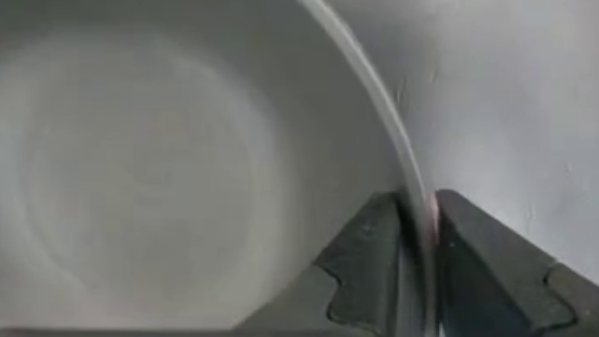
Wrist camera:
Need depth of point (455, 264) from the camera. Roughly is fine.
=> About 0.09 meters.
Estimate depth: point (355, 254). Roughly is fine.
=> About 0.08 meters.
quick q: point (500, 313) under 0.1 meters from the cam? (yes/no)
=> Yes.
